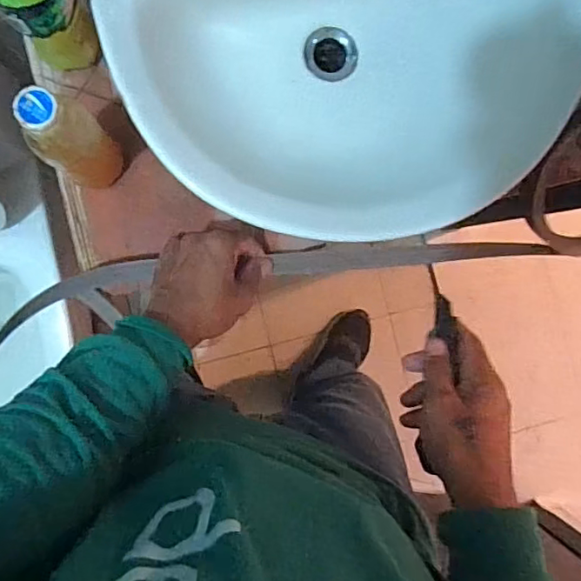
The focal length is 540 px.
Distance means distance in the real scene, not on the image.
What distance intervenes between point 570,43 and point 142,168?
437mm

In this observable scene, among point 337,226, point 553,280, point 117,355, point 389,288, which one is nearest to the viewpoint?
point 117,355

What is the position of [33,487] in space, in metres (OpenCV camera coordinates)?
(-0.139, 0.105, 0.295)

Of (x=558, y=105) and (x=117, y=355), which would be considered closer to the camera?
(x=117, y=355)

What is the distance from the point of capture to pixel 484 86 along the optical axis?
1.866 feet

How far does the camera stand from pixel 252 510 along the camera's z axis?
31.9cm

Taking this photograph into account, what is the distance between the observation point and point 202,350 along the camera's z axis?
126.9cm

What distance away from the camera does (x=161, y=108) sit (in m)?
0.484

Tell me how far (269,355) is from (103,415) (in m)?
0.939

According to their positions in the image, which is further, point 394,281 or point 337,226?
point 394,281

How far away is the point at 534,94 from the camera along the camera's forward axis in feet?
1.785

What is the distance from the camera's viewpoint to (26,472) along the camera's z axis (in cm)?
29.8

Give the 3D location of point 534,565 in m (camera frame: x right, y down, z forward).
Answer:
(0.170, 0.191, 0.417)

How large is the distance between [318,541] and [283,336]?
96.8 centimetres

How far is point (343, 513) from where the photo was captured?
1.146 ft

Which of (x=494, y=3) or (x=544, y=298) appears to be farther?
(x=544, y=298)

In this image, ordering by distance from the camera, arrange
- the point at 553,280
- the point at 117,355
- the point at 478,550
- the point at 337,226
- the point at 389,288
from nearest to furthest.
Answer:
the point at 117,355 < the point at 478,550 < the point at 337,226 < the point at 389,288 < the point at 553,280

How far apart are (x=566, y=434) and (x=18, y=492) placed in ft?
4.884

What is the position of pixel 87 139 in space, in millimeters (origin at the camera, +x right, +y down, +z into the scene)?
(-162, -121, 415)

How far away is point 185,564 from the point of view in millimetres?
284

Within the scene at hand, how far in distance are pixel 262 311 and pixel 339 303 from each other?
7.17 inches

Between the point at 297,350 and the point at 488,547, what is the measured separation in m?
0.881

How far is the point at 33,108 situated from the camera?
0.347 meters
